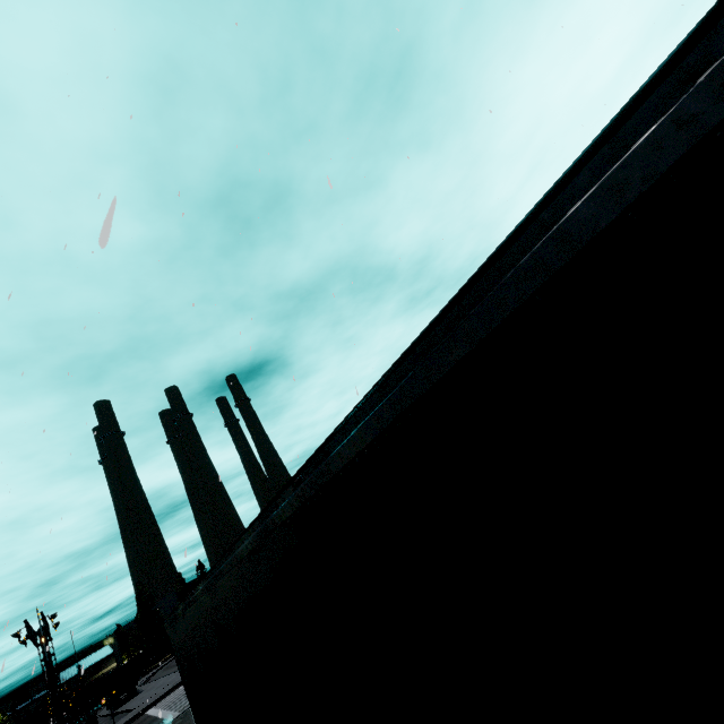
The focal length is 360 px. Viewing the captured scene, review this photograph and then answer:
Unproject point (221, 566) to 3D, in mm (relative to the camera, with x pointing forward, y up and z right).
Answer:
(5043, -2845, -1962)

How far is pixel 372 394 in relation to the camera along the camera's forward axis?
2123 mm

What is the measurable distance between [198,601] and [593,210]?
7.82m

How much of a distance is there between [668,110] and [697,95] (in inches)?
2.4

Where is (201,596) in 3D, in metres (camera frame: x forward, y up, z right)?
(6.05, -3.92, -2.67)

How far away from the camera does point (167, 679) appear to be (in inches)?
1457

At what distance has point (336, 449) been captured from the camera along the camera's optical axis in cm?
242

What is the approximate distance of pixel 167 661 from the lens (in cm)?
7144

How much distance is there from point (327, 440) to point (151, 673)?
93.8 m

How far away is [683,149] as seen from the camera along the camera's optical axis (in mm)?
977

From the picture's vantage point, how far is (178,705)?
70.8 ft

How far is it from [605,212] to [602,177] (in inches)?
5.1

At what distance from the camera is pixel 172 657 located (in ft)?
240

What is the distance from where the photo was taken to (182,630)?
7.99m

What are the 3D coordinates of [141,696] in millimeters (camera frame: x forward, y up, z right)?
(37000, -34167, -22489)

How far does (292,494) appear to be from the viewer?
300 centimetres
